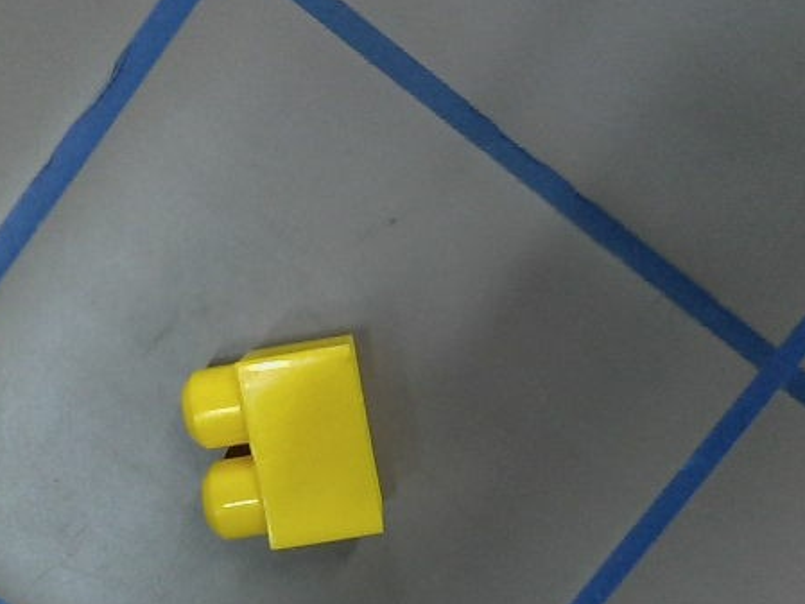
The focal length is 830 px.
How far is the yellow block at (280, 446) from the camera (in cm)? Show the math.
Real size ≈ 6.3 cm
Edge pixels: (263, 349), (298, 545)
Apparent size = √((298 − 263)² + (545 − 349)²) = 199 px
Distance from the camera = focal length × real size / apparent size = 830 × 6.3 / 199 = 26.3 cm
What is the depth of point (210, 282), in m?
0.276
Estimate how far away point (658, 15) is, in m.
0.269
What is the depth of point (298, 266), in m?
0.277
